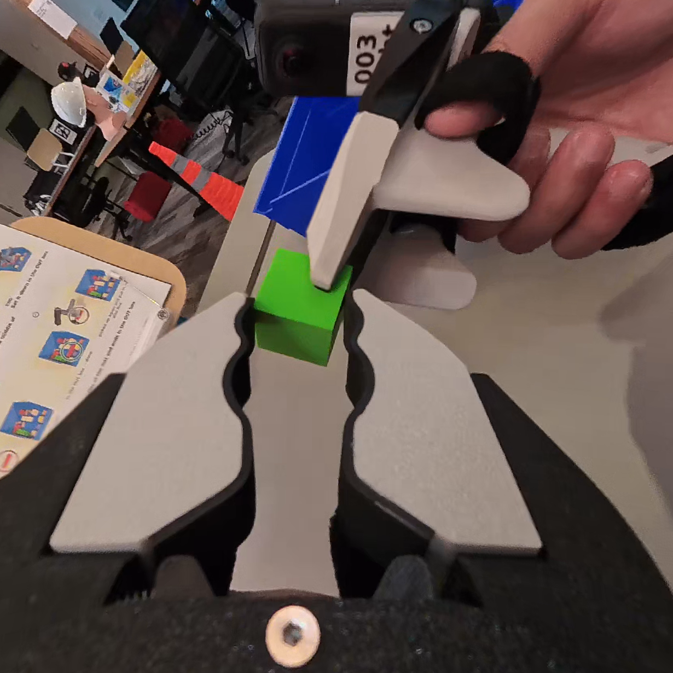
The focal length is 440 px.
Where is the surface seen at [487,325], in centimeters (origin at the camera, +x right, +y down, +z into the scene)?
(11.8, -1.0, 36.1)

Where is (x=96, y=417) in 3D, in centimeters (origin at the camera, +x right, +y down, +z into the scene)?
(-4.5, 1.5, 8.0)

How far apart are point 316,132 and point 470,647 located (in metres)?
0.643

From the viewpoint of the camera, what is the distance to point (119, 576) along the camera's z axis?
0.057m

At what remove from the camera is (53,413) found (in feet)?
1.524

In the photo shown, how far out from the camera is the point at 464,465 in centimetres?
7.6

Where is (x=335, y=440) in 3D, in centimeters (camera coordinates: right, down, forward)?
(-0.2, 9.7, 41.9)

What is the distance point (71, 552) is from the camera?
5.9 centimetres

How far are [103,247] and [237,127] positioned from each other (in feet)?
9.434

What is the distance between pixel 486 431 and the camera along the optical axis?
8.3 centimetres

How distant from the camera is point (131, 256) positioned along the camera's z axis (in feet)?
1.767

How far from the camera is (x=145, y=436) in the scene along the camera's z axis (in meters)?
0.076

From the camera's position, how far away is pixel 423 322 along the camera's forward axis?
0.408m

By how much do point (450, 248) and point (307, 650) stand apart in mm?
173

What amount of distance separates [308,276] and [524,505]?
0.088 meters

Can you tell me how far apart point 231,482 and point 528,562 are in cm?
4.4

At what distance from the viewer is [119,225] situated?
4772 mm

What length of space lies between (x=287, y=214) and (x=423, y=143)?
0.394 metres
